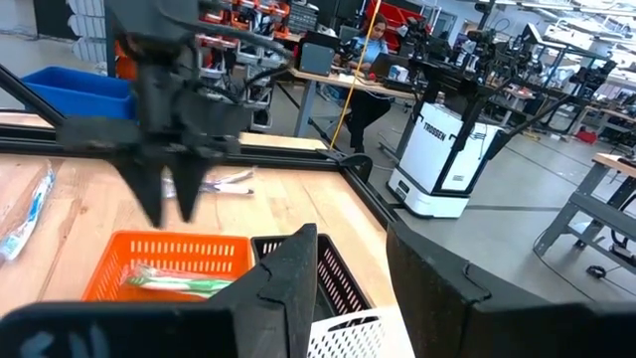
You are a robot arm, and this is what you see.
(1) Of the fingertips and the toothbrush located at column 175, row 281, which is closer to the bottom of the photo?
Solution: The toothbrush located at column 175, row 281 is nearer the bottom of the photo than the fingertips.
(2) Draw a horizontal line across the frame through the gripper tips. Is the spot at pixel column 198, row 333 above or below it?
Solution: The spot at pixel column 198, row 333 appears below the gripper tips in the frame.
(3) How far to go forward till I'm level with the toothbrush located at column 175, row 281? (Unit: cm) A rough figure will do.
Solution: The toothbrush located at column 175, row 281 is 19cm ahead.
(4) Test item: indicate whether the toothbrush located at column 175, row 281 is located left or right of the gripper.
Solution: Left, as far as I can tell.
